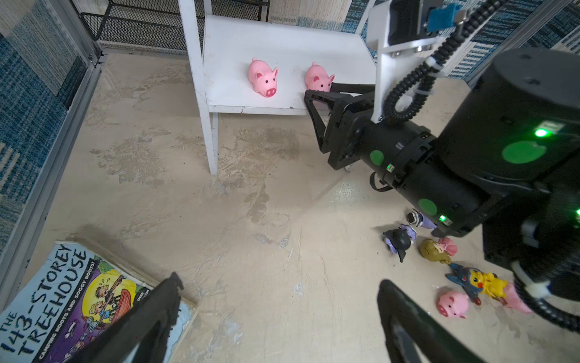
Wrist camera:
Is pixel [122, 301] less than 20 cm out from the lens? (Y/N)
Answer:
N.
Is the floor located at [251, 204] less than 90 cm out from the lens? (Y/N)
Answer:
Y.
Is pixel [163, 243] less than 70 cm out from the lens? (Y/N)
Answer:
Y.
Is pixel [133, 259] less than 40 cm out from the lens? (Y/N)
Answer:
Y.
